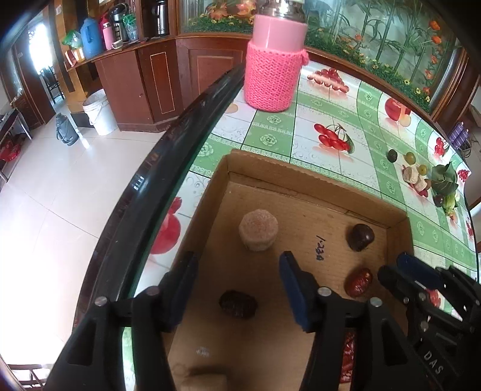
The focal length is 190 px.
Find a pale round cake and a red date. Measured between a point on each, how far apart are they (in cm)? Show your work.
Pale round cake: at (258, 230), depth ≈ 13.4 cm
Red date: at (358, 282), depth ≈ 12.1 cm
Difference across the image ≈ 9.7 cm
Depth difference = 13.4 - 12.1 = 1.3 cm
Total distance = √(difference across the image² + depth difference²) = √(9.7² + 1.3²) = 9.8 cm
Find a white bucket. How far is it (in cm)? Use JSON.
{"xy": [101, 113], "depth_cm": 105.4}
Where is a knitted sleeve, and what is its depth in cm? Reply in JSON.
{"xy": [272, 75], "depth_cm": 18.8}
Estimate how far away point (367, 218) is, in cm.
15.9
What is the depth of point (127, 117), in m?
1.129
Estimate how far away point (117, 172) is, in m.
1.063
